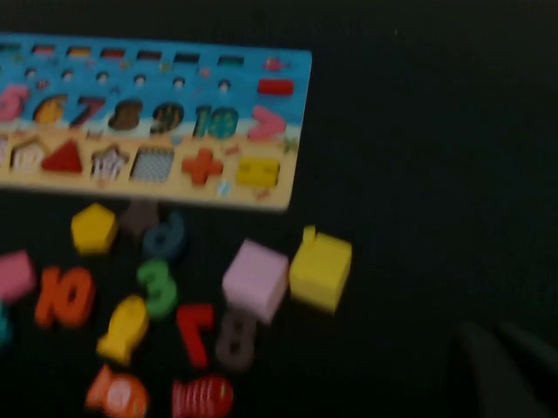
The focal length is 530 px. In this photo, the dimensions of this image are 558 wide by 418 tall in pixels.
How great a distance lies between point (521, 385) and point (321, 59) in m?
0.503

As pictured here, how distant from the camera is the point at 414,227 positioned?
0.440 meters

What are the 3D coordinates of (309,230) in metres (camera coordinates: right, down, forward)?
(0.029, 0.012, 0.402)

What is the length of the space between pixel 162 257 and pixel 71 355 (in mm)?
98

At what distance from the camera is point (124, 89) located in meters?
0.539

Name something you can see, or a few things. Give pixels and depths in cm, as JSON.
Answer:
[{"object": "yellow cube", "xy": [320, 267], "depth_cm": 38.5}]

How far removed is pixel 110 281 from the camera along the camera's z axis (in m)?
0.423

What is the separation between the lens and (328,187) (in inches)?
18.32

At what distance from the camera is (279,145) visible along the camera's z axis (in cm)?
49.2

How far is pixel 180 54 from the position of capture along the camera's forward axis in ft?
1.849

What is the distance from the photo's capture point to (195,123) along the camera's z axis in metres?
0.511

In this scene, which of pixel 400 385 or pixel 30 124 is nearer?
pixel 400 385

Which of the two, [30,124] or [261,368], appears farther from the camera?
[30,124]

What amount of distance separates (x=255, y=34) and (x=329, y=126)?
15.2 centimetres

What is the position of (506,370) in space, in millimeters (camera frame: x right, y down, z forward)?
(39, 26, 89)

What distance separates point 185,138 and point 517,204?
11.88 inches

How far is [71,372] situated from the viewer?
0.385m

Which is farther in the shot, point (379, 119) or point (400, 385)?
point (379, 119)
